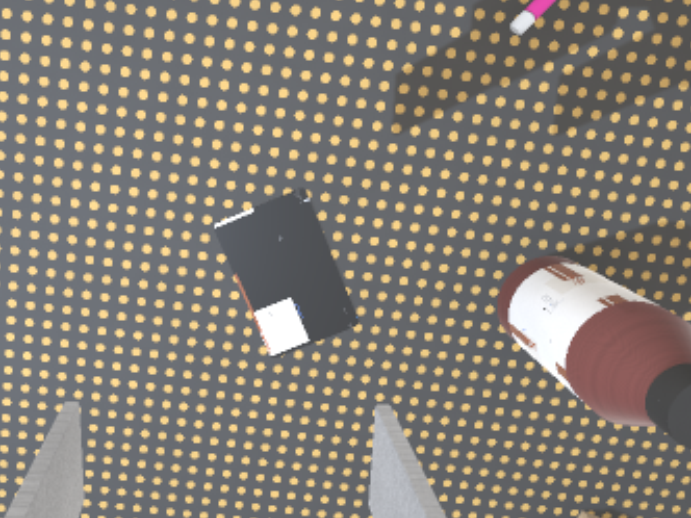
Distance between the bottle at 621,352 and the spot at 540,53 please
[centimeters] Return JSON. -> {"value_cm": 15.5}
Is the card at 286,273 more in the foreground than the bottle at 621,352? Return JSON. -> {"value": false}
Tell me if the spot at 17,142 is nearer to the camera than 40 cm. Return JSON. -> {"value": true}
